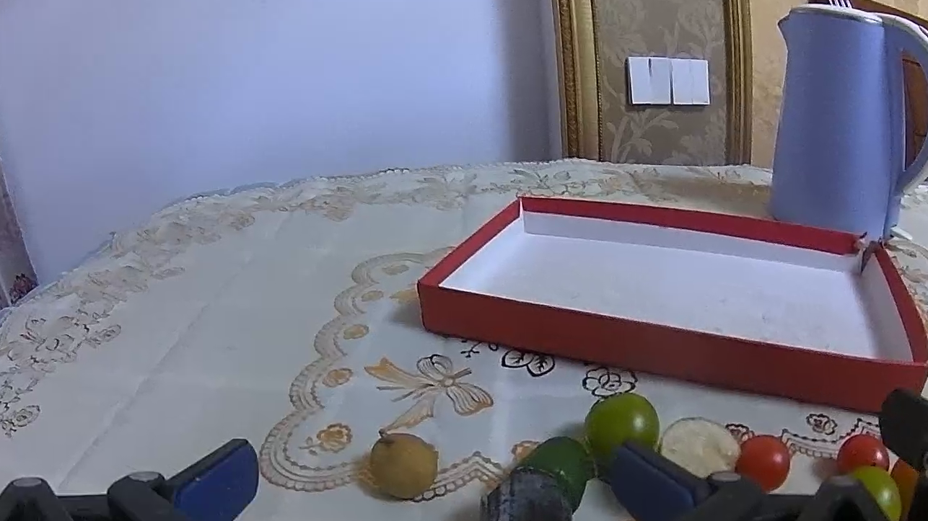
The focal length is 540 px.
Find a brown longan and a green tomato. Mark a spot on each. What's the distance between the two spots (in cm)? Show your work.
Brown longan: pixel (403, 465), depth: about 21.6 cm
Green tomato: pixel (622, 424), depth: about 21.2 cm
Difference in the image plane: about 9.3 cm
Depth difference = 21.6 - 21.2 = 0.4 cm
Straight-line distance = sqrt(difference in the image plane^2 + depth difference^2) = sqrt(9.3^2 + 0.4^2) = 9.3 cm
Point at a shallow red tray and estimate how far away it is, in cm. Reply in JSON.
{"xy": [667, 355], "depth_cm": 26.4}
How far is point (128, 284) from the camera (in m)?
0.485
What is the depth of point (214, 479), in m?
0.111
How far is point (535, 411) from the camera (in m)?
0.267
